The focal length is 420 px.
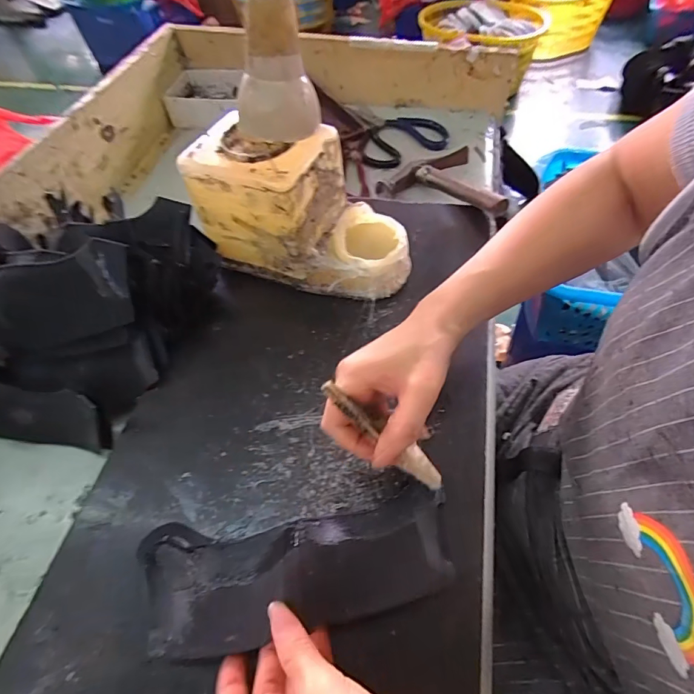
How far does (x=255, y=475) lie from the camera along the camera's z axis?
12.83 inches

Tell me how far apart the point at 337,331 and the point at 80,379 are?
0.230 metres

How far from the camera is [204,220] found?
41.9 centimetres

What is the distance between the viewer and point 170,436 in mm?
348

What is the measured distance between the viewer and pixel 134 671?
25.8cm

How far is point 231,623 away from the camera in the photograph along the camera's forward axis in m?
0.259

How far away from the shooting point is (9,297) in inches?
13.71

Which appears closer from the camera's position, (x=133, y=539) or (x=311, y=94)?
(x=133, y=539)

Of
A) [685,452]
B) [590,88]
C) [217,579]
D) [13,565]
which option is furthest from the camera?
[590,88]

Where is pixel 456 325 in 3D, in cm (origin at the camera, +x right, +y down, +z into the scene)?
(7.5, -1.5, 28.3)

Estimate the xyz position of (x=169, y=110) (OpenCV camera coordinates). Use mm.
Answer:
(-282, -377, 692)

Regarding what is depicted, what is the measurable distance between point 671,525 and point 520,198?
1.811ft

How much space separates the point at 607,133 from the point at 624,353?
2.355 m

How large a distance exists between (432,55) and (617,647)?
0.737 m

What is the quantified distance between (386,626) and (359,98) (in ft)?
2.425

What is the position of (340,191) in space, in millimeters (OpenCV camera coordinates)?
(-6, -157, 430)

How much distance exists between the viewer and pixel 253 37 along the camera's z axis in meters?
0.330

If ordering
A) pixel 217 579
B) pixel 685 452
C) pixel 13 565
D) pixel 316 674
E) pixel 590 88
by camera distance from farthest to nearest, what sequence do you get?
pixel 590 88 → pixel 13 565 → pixel 217 579 → pixel 316 674 → pixel 685 452

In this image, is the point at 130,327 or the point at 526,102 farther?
the point at 526,102

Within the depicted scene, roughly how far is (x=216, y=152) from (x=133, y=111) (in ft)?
1.187

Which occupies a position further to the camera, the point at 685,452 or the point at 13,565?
the point at 13,565

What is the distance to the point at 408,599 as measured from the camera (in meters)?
0.259

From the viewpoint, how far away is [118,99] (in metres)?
0.597
